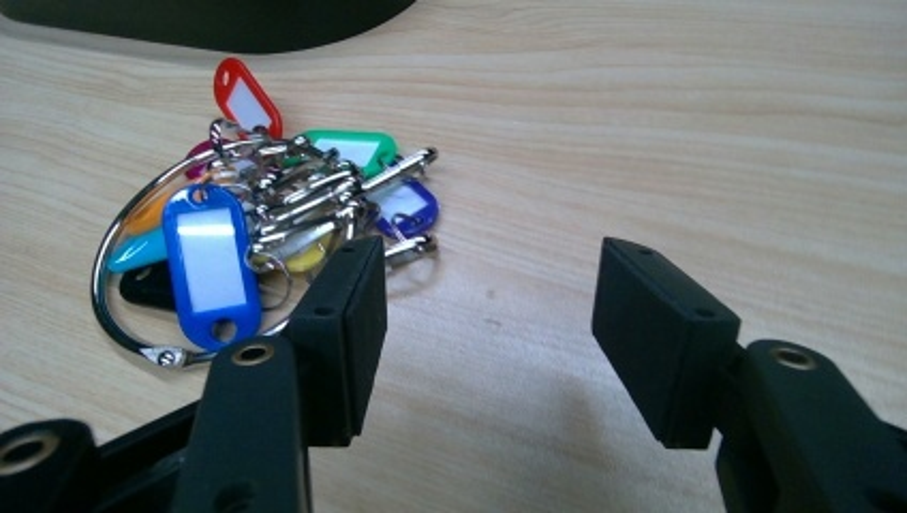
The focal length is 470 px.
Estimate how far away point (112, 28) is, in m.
0.24
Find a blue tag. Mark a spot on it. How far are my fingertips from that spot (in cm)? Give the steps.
Where the fingertips would meet: pixel (489, 283), depth ≈ 11.2 cm
Blue tag: pixel (214, 287), depth ≈ 12.9 cm
Forward = object depth - fingertip depth = 12.9 - 11.2 = 1.7 cm
Right of the fingertips ≈ -7.5 cm
Down from the fingertips ≈ 0.2 cm
Straight-line distance = √(forward² + right² + down²) = √(1.7² + (-7.5)² + 0.2²) = 7.7 cm
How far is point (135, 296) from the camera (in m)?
0.14
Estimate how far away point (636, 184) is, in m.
0.16
